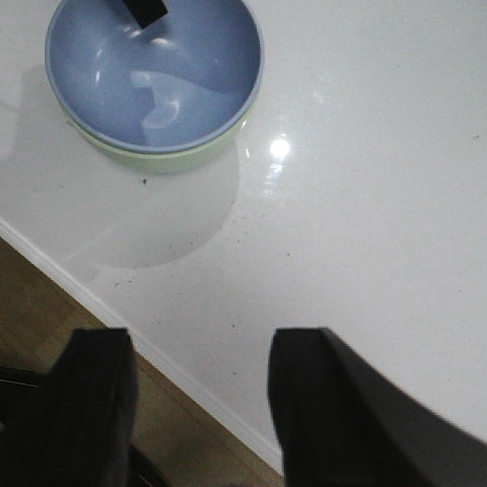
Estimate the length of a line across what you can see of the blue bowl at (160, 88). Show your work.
Real size ≈ 13.1 cm
Edge pixels: (49, 77), (260, 77)
Size in pixels = 260 − 49 = 211 px
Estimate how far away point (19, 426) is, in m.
0.081
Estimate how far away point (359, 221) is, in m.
0.344
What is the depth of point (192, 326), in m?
0.319
